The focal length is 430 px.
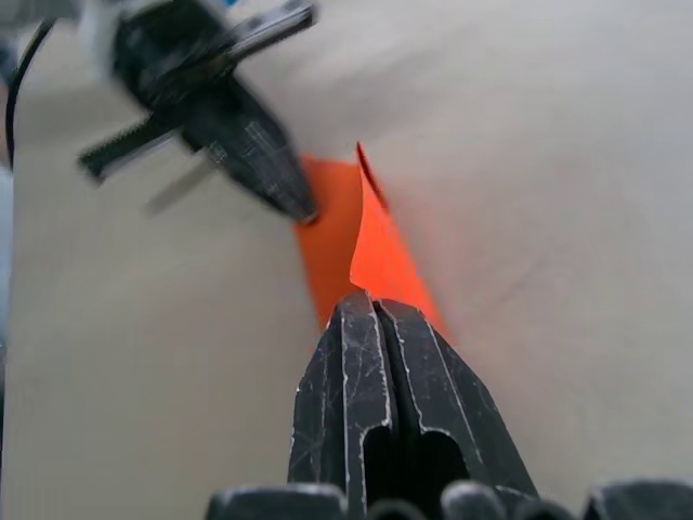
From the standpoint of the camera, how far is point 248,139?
0.173 m

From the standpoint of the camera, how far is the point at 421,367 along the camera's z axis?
0.067 m

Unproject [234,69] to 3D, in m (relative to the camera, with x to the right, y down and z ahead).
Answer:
(-0.050, -0.083, 0.186)

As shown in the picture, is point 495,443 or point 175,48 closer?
point 495,443

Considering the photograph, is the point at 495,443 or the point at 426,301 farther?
the point at 426,301

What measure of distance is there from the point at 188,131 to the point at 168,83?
0.020 m

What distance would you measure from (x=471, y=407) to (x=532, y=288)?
0.096 meters

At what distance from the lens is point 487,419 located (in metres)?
0.061

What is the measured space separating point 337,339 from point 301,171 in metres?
0.118

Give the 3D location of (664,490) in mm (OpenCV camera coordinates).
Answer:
(33, 25, 44)

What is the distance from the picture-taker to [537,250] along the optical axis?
0.503 feet

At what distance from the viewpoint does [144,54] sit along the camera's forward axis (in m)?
0.168

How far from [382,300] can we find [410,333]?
1.4 centimetres

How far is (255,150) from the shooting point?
17.3cm

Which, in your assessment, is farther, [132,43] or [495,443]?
[132,43]

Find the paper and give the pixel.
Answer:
(373, 250)

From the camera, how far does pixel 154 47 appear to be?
0.548 ft

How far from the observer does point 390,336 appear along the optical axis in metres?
0.075
